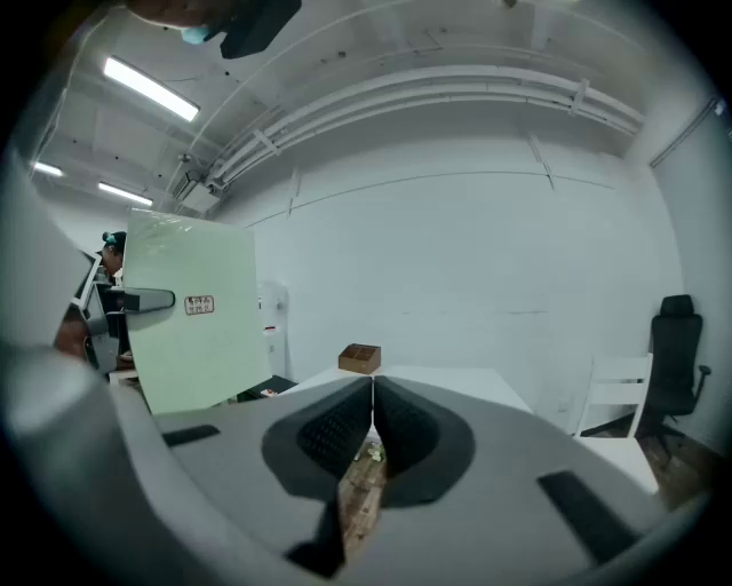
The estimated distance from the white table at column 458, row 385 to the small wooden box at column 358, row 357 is 51.6 cm.
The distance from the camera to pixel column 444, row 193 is 109.6 cm.
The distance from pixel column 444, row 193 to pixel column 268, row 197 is 195.0 cm.
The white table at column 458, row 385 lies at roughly 69.5 cm from the camera.
